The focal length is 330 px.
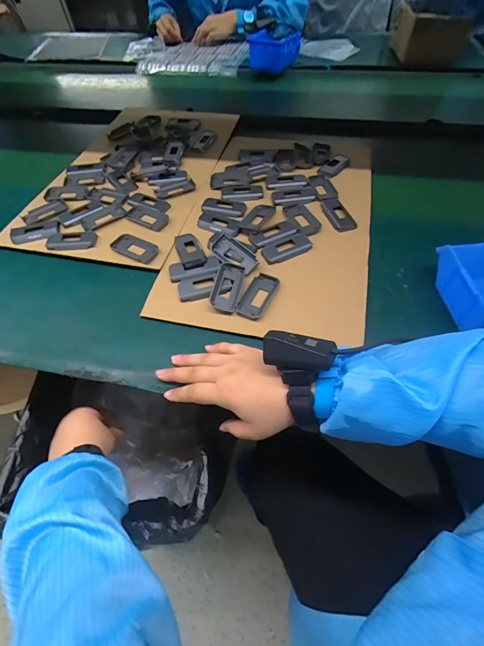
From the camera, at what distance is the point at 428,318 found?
0.44 meters

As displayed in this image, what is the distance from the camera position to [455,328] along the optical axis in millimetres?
422

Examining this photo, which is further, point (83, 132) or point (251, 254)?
point (83, 132)

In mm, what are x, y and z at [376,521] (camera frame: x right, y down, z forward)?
(167, 247, 413)

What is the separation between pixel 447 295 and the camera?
0.43 metres

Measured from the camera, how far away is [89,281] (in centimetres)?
50.2

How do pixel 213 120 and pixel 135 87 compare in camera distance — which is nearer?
pixel 213 120

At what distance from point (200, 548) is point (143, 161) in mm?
975

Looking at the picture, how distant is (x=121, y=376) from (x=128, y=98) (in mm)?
1107

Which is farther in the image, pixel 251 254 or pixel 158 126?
pixel 158 126

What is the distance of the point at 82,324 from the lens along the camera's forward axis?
18.32 inches

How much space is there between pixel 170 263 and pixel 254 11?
1.20 meters

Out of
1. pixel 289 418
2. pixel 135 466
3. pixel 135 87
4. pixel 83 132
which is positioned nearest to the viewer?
pixel 289 418

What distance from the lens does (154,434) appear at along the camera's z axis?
613 mm

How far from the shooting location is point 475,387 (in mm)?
272

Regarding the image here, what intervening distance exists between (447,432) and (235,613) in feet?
2.76

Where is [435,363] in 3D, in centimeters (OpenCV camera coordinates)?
(17.1, 3.5, 29.3)

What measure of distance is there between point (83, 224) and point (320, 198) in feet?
1.33

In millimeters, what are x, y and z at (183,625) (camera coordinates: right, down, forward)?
(-141, 730, 799)

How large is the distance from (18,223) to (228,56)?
35.12 inches

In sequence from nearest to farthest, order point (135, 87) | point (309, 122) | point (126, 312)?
1. point (126, 312)
2. point (309, 122)
3. point (135, 87)

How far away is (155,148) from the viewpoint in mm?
702

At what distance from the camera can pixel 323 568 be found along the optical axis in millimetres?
400
